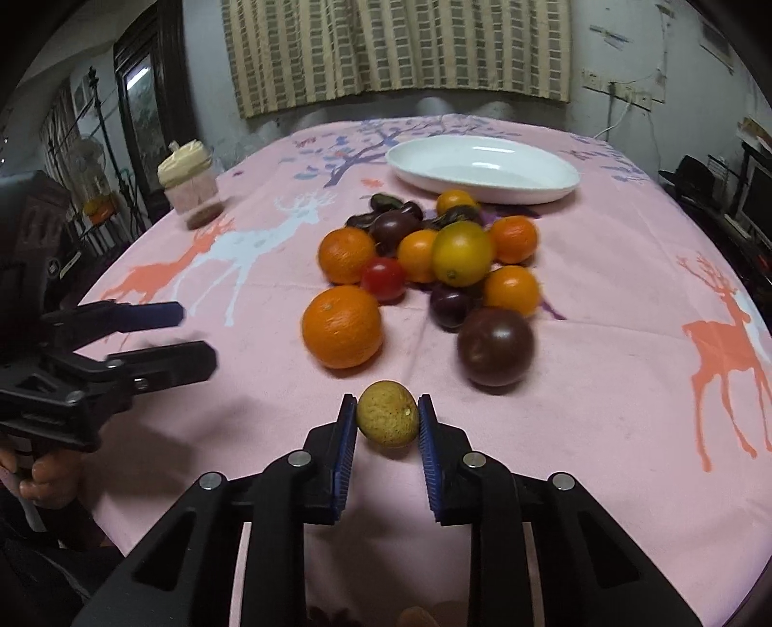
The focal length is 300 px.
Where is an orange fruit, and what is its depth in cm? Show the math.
Position in the image: (341, 325)
Edges: (336, 286), (346, 367)
Size in the image = sqrt((346 - 336)**2 + (367 - 286)**2) = 82 px
True size ~ 4.2 cm
Distance = focal length * true size / size in the image = 300 * 4.2 / 82 = 15.4 cm
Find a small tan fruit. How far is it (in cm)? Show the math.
Position in the image: (387, 412)
Edges: (387, 380), (387, 447)
Size in the image = 447 - 380 = 67 px
True size ~ 2.6 cm
Distance = focal length * true size / size in the image = 300 * 2.6 / 67 = 11.6 cm
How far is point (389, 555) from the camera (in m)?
0.091
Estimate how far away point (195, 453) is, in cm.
12.9
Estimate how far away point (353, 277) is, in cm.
20.3
